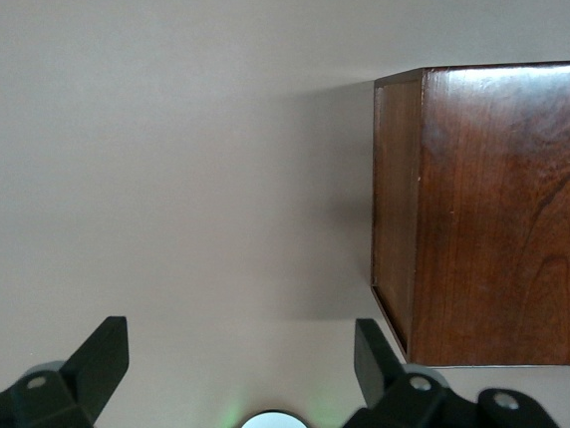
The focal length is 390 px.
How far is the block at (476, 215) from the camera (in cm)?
44.2
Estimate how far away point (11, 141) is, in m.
0.637
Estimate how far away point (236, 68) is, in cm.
59.7
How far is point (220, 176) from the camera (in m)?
0.634
